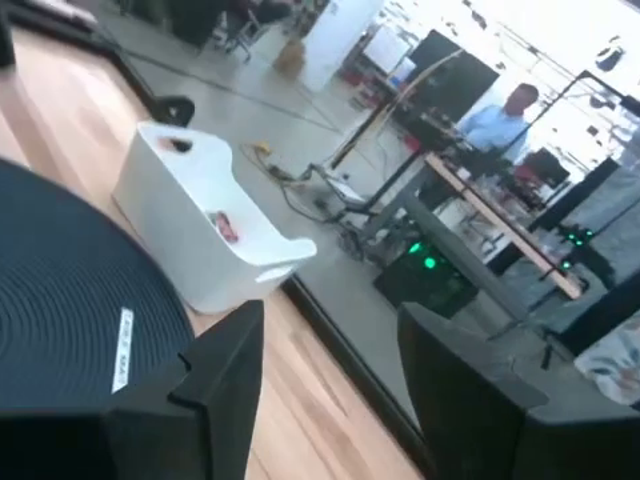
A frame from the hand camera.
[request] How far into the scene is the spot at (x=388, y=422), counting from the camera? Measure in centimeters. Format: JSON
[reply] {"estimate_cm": 46.3}
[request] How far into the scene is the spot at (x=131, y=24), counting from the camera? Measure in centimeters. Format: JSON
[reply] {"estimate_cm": 372.8}
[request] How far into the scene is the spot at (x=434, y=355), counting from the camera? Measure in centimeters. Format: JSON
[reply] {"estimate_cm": 8.6}
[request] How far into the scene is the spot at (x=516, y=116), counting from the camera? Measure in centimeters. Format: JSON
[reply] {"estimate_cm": 320.1}
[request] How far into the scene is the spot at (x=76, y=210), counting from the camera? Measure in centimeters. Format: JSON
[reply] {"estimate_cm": 39.0}
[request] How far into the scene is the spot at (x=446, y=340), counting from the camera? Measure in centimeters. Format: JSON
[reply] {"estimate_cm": 8.4}
